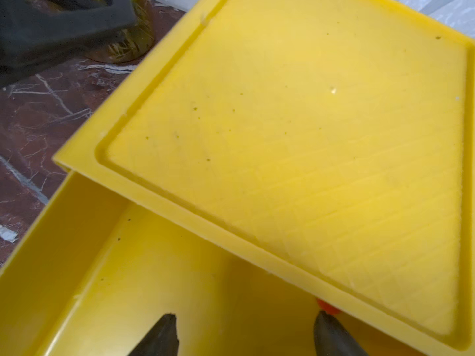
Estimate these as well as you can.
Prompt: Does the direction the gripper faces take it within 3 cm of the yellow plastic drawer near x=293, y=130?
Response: No.

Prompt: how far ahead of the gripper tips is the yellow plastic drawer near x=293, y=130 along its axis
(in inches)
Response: Around 2 in forward.

